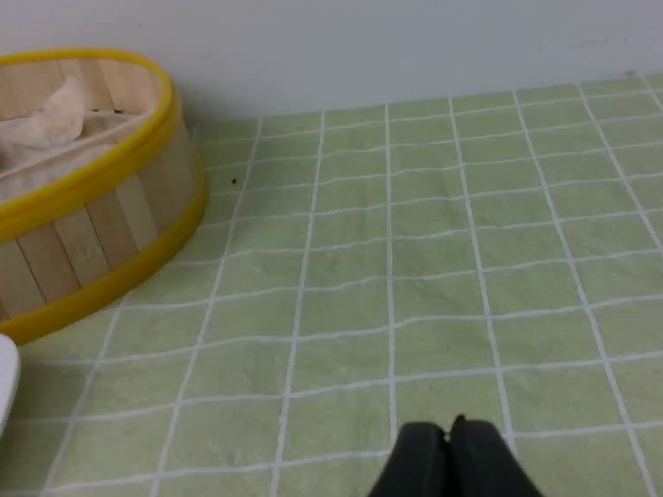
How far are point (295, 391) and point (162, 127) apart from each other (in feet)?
0.609

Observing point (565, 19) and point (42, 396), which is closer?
point (42, 396)

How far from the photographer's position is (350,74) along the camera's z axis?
60.5 centimetres

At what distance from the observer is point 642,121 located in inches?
20.69

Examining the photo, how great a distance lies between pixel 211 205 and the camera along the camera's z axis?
0.524 meters

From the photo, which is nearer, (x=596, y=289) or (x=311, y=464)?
(x=311, y=464)

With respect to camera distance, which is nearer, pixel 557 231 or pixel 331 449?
pixel 331 449

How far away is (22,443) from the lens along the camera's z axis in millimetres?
366

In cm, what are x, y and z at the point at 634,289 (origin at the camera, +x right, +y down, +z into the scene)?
(14.7, 2.0, 38.1)

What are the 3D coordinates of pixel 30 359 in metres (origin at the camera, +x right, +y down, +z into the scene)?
(-0.147, 0.055, 0.417)

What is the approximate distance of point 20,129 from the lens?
601mm

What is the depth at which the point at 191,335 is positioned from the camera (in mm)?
411

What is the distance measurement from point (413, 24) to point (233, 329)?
28.6cm

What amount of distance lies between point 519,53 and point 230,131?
0.723ft

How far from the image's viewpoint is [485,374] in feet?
1.149

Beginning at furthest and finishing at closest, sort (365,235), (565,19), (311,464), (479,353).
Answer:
(565,19) > (365,235) > (479,353) > (311,464)

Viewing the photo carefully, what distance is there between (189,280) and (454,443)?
0.363 meters

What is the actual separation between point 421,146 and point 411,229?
0.105 meters

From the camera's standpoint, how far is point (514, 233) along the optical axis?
439 mm

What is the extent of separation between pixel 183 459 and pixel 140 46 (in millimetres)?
362

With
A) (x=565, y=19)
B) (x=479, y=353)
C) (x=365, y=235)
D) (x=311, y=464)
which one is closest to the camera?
(x=311, y=464)

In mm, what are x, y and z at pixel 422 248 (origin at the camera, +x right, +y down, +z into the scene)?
(50, 0, 442)

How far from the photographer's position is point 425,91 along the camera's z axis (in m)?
0.608
